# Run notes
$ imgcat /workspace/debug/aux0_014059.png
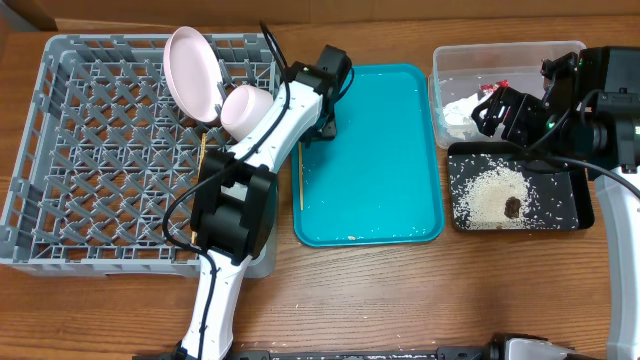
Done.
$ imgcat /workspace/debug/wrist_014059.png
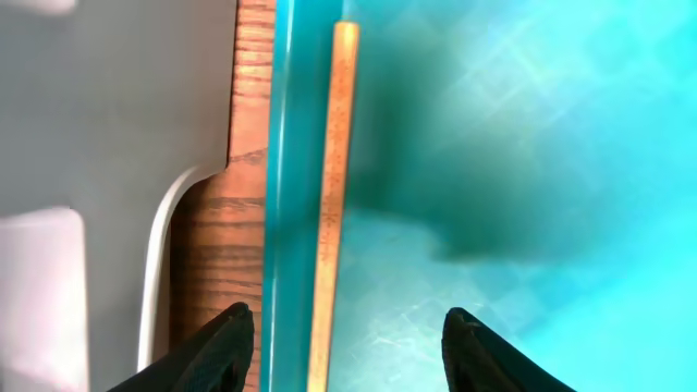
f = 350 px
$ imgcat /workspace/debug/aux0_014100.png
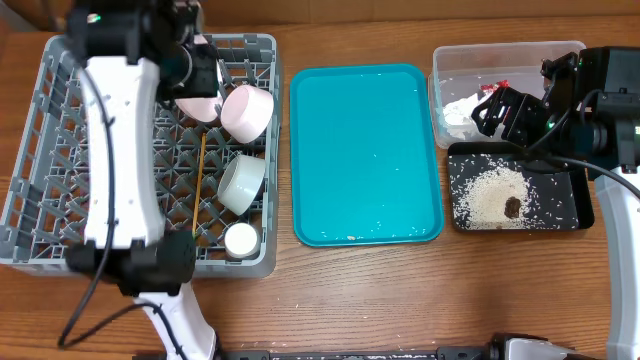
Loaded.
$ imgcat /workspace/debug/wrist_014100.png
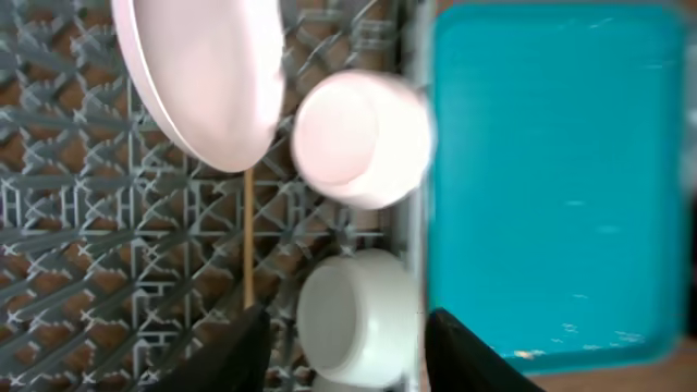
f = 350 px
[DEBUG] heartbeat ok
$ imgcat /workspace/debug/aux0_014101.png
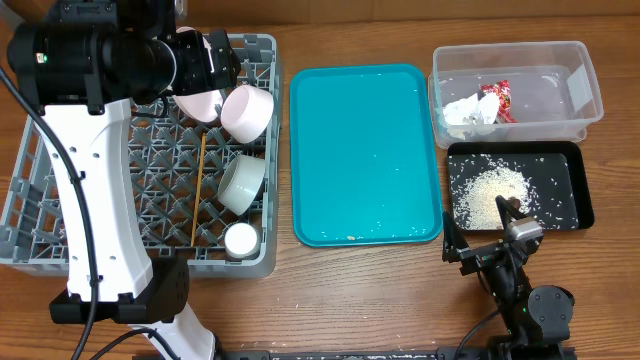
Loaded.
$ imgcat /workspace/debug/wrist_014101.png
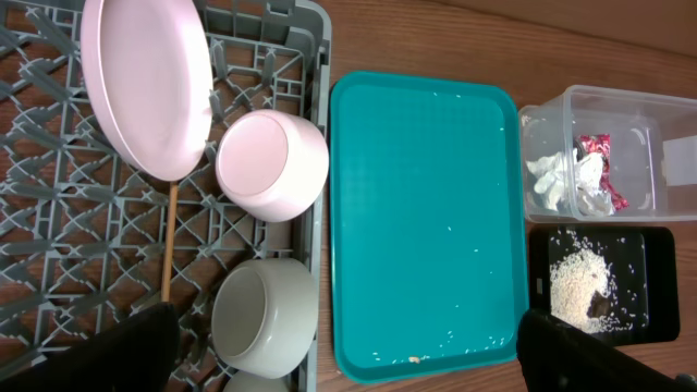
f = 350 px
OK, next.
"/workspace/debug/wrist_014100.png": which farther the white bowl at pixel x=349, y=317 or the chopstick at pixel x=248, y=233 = The chopstick.
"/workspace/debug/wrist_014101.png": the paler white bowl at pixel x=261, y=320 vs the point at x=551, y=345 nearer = The point at x=551, y=345.
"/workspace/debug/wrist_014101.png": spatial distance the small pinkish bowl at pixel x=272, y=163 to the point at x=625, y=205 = 57cm.
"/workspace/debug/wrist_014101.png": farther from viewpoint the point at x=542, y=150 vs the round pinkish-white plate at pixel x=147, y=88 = The point at x=542, y=150.
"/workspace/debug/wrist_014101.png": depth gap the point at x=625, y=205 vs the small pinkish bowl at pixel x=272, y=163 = 23cm.
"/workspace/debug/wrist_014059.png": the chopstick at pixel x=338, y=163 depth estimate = 11cm.
